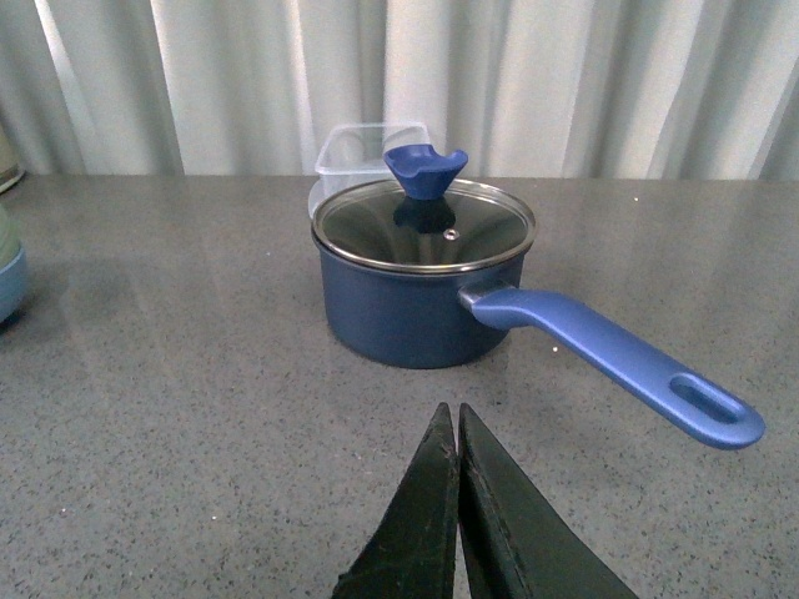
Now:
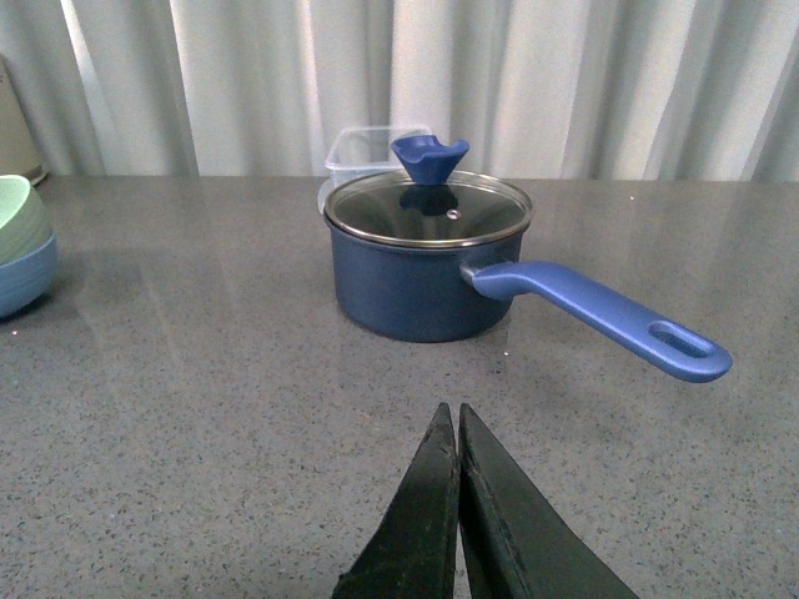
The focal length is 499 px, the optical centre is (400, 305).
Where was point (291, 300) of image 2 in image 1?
[278, 319]
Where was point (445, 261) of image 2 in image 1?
[442, 286]
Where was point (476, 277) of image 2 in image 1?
[475, 306]
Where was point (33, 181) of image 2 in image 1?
[8, 183]
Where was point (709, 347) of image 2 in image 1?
[739, 408]
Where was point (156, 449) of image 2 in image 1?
[129, 499]
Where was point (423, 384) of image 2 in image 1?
[419, 419]
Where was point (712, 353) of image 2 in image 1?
[742, 417]
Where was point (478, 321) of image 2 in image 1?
[477, 346]
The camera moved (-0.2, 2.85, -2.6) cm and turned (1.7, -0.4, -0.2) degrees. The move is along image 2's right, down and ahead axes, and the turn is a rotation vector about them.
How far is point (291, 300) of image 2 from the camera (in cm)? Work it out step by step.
Match in image 1: (278, 319)
Lens distortion: small
Without the rotation = (278, 319) rotated by (-1.7, 0.4, 0.2) degrees = (281, 333)
Shift in y = 333 - 300 = 33 px
Pixels from centre = 333 - 305 = 28 px
Depth = (focal length * move down - pixels from centre * move ahead) / shift = (499 * 2.85 - 28 * (-2.6)) / 33 = (1422.15 - (-72.8)) / 33 = 1494.95 / 33 = 45.3 cm
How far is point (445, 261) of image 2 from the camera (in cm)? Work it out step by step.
Match in image 1: (442, 286)
Lens distortion: small
Without the rotation = (442, 286) rotated by (-1.7, 0.4, 0.2) degrees = (446, 301)
Shift in y = 301 - 261 = 40 px
Pixels from centre = 301 - 305 = -4 px
Depth = (focal length * move down - pixels from centre * move ahead) / shift = (499 * 2.85 - (-4) * (-2.6)) / 40 = (1422.15 - 10.4) / 40 = 1411.75 / 40 = 35.3 cm
